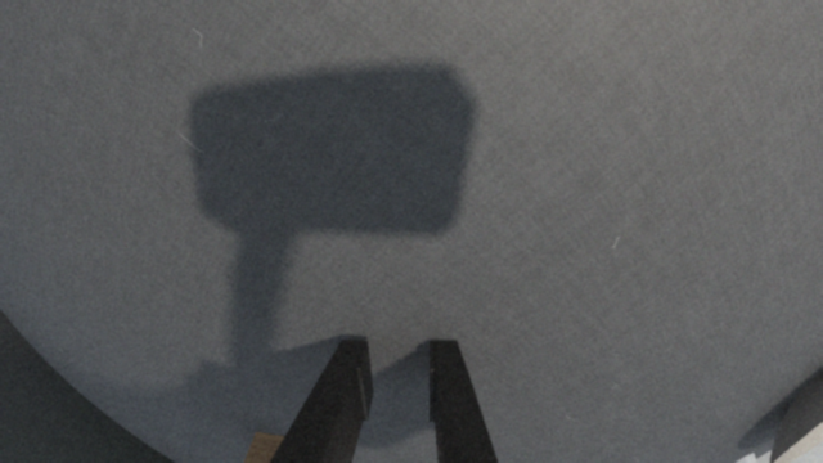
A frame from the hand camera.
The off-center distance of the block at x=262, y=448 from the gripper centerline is ten centimetres to the left.
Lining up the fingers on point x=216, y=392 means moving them twelve centimetres to the left and seven centimetres down.
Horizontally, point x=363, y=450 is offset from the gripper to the left.
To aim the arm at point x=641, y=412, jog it twelve centimetres to the right and five centimetres down.
